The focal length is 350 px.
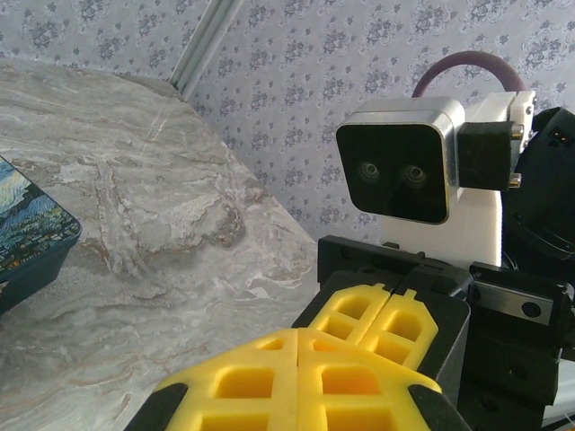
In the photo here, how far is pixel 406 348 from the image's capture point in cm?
10.5

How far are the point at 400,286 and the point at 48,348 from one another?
1.035 ft

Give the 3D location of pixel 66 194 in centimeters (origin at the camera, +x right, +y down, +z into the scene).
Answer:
(-26.0, -2.5, 41.6)

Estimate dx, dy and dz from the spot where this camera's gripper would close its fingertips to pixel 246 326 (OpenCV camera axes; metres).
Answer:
(-0.053, 0.110, 0.366)

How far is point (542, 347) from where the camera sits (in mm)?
132

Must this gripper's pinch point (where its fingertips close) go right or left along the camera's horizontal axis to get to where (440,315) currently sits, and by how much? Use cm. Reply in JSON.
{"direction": "right", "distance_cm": 4.9}

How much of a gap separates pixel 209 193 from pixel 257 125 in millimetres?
241

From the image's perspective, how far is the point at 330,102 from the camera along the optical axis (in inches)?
26.73

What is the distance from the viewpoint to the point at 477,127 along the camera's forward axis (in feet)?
0.391

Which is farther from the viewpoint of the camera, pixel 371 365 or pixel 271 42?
pixel 271 42

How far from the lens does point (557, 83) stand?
506 mm

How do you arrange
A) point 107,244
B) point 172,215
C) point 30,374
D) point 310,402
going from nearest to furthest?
1. point 310,402
2. point 30,374
3. point 107,244
4. point 172,215

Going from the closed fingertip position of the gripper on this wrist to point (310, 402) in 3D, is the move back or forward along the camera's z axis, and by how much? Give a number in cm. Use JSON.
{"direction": "back", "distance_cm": 3.5}

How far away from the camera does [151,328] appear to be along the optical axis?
0.375m

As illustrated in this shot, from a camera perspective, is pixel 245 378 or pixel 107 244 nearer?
pixel 245 378

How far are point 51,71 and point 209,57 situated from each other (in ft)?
1.137

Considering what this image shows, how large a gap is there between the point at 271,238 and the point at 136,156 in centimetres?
26.0

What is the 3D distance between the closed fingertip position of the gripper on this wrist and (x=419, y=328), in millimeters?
45

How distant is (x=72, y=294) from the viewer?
345 millimetres

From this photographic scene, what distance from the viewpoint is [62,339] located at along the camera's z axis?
31.3 cm

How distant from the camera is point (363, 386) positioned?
71mm

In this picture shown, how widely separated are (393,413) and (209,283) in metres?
0.432

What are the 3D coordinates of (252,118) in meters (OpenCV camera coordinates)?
(-0.074, -0.215, 0.776)

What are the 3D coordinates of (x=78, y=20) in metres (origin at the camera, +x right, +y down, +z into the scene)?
(-0.342, -0.323, 0.576)

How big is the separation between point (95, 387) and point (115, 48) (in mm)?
610

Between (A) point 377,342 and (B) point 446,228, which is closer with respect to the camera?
(A) point 377,342

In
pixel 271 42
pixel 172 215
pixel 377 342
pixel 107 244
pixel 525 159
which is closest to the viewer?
pixel 377 342
